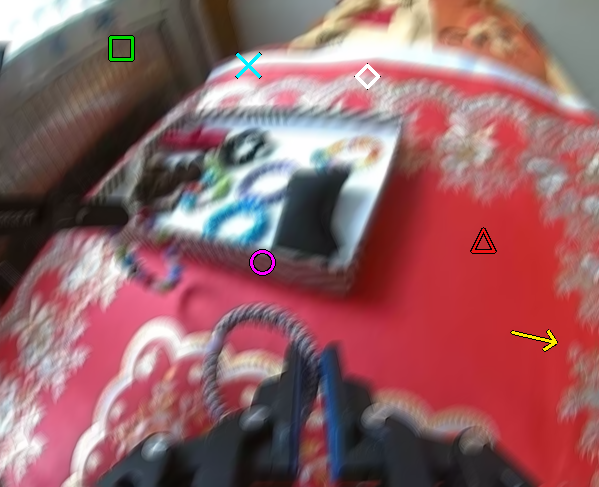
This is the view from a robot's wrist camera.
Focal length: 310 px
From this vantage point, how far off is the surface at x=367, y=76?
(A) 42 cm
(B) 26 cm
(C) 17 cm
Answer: (A)
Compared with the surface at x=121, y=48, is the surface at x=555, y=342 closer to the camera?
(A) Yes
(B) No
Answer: (A)
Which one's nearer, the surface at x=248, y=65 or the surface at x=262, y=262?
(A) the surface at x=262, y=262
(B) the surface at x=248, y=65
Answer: (A)
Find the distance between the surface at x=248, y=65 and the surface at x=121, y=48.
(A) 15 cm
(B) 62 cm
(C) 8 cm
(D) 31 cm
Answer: (D)
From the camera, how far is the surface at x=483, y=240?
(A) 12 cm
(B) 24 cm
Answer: (B)
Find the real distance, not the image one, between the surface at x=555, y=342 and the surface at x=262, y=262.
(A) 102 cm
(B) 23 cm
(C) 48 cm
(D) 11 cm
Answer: (B)
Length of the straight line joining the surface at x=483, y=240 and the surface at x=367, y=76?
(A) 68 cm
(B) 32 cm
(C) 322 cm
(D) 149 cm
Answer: (B)
